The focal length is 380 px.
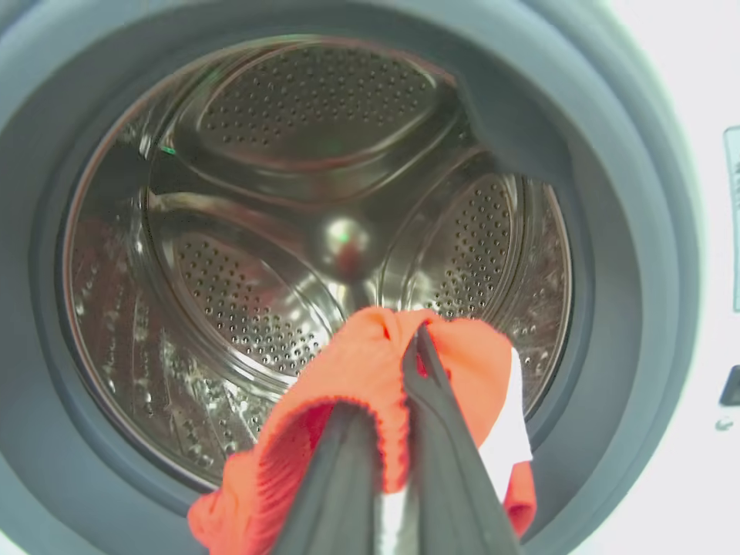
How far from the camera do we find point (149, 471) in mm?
247

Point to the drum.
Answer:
(318,154)

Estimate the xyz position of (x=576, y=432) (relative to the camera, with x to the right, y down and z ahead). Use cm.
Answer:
(9.5, 7.1, 16.3)

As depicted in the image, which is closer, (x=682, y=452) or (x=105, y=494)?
(x=682, y=452)

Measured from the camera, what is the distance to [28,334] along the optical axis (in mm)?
210

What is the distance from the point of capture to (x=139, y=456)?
25.0cm

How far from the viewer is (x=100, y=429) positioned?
24.0 cm

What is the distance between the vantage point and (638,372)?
0.452 ft

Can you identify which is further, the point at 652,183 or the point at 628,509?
the point at 628,509

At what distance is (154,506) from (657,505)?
11.04 inches

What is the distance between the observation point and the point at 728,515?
16.0 cm

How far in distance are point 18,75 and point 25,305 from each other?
14.4cm

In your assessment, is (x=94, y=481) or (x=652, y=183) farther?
(x=94, y=481)

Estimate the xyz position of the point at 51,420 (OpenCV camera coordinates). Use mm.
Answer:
(-175, 79, 206)

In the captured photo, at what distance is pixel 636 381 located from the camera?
139 mm

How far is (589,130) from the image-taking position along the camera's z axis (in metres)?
0.112

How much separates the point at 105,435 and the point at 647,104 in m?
0.325

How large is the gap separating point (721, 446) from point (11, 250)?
353mm
